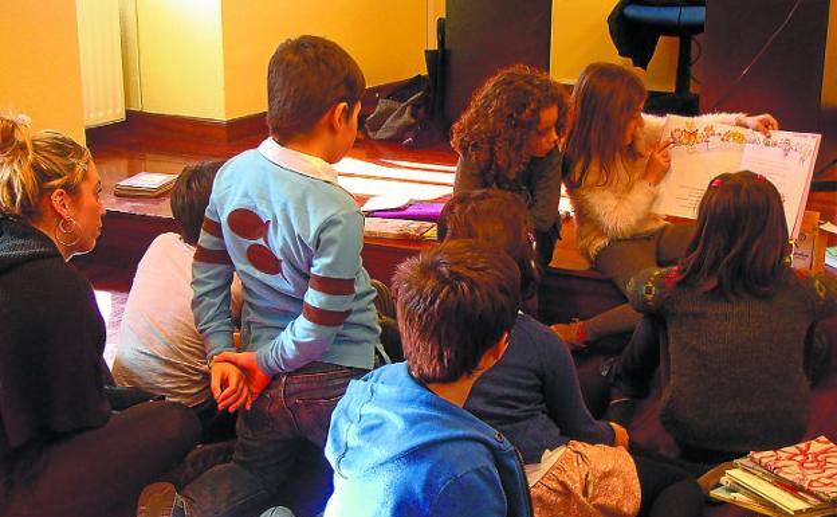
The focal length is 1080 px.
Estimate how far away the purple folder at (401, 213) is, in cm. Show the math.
Edges: (367, 213), (440, 216)
Actual size ≈ 23.9 cm
Apparent size = √((440 − 367)² + (216 − 213)²) = 73 px
Depth = focal length × actual size ÷ apparent size = 1080 × 23.9 ÷ 73 = 353.6 cm
